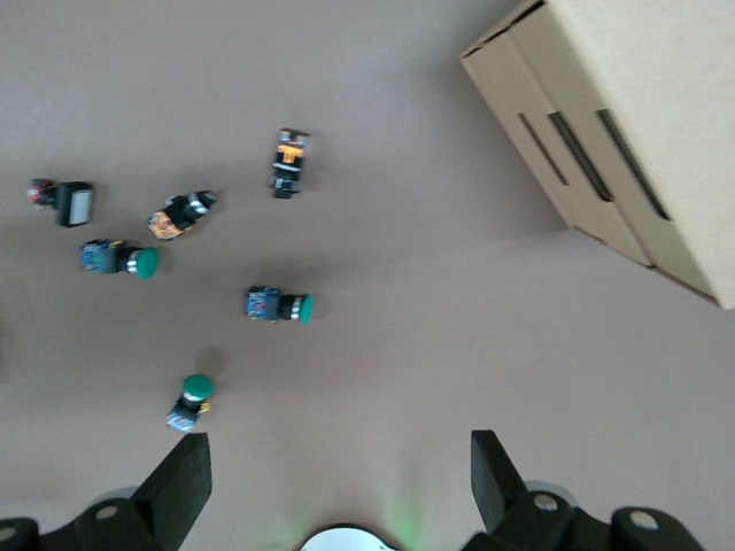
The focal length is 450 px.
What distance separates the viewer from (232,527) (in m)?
0.700

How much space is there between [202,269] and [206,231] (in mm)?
50

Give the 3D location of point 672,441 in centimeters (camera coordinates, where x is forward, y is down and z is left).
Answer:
(64.8, 24.2, -44.5)

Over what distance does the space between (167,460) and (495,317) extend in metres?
0.504

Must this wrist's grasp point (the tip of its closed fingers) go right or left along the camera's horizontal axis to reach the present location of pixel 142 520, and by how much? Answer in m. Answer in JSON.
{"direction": "left", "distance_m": 0.042}

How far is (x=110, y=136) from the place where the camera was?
1.649ft

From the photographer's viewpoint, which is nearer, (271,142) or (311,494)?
(271,142)

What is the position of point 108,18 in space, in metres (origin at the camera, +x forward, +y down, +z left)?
(0.464, -0.273, 0.276)

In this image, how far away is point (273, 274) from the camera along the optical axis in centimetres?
56.0

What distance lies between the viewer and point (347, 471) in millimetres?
663

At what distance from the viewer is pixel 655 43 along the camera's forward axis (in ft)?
0.816

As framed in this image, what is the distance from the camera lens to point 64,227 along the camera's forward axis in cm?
53.8

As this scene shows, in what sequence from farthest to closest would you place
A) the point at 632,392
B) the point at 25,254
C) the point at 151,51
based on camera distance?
the point at 632,392
the point at 25,254
the point at 151,51

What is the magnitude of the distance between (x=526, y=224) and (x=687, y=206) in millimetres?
261

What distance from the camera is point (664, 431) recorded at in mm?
642

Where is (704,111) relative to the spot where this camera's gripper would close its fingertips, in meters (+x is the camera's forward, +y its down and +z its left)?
(0.097, -0.158, -0.209)

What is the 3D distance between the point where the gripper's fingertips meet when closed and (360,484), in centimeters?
56.9

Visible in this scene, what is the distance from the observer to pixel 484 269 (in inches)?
21.99

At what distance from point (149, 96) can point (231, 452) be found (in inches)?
19.24

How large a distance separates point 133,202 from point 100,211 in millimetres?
44

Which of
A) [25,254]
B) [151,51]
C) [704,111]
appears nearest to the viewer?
[704,111]

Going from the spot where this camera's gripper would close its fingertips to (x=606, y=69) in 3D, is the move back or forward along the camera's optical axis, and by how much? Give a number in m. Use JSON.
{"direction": "forward", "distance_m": 0.090}

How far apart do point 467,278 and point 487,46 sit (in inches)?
10.74

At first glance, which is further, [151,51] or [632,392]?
[632,392]

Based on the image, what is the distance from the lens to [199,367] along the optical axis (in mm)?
604

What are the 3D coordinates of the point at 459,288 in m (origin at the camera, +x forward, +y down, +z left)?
(0.567, 0.014, -0.114)

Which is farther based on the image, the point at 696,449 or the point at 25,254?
the point at 696,449
